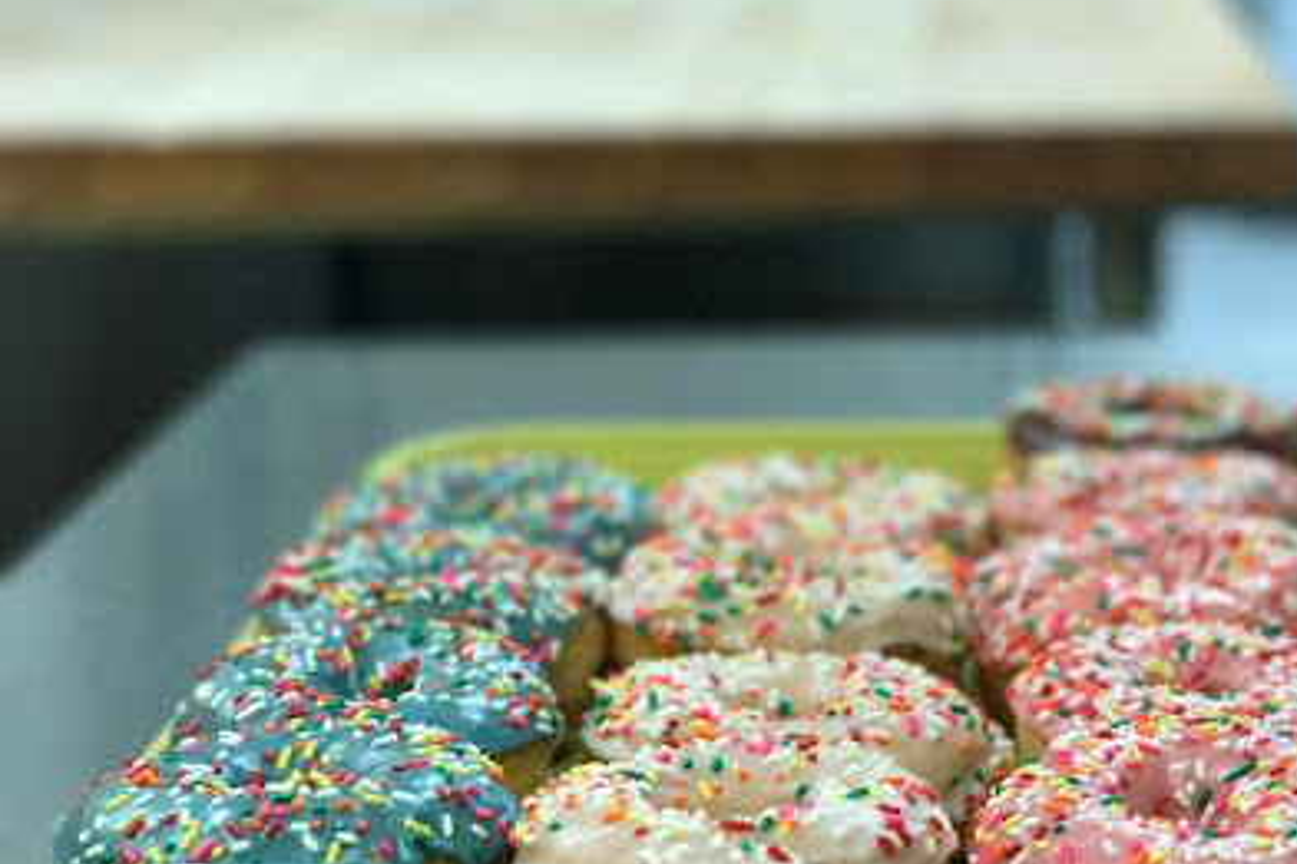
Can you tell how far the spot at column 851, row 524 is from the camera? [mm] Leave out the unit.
960
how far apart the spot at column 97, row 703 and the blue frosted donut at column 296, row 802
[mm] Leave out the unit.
153
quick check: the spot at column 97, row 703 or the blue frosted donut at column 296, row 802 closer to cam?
blue frosted donut at column 296, row 802
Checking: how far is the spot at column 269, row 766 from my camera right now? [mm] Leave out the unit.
779
